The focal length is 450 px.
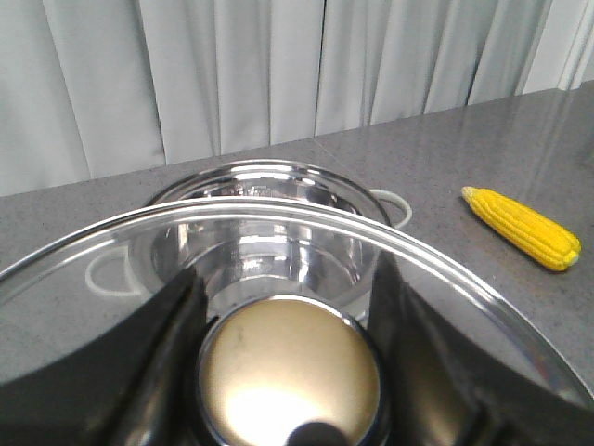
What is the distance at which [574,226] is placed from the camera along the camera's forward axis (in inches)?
25.64

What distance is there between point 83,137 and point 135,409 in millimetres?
673

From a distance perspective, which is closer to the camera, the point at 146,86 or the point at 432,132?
the point at 146,86

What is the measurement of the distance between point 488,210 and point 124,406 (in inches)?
24.77

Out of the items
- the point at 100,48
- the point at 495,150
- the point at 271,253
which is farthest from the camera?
the point at 495,150

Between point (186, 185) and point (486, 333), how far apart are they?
0.362 m

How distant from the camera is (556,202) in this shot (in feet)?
2.307

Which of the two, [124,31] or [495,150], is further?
[495,150]

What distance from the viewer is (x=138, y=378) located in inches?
2.90

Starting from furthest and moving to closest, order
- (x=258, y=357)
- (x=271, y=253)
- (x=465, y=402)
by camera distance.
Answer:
(x=271, y=253)
(x=258, y=357)
(x=465, y=402)

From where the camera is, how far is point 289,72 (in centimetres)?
76.9

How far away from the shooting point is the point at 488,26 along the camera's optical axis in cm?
92.0

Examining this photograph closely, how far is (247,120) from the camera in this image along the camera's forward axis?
79.2 centimetres

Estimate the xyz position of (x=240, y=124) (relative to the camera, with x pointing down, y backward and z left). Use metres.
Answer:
(-0.134, -0.787, 0.099)

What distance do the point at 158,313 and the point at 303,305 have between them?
3.2cm

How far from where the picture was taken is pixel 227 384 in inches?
3.50

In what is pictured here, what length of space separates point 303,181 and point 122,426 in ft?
1.431

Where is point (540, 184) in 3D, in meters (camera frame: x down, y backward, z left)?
(-0.029, -0.744, -0.394)

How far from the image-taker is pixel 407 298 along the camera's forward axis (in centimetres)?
10.2

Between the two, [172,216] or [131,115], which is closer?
[172,216]

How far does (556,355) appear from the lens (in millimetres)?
151

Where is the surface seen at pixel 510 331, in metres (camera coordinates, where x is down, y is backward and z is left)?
(0.045, -0.159, -0.074)

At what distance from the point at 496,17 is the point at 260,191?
0.694 meters
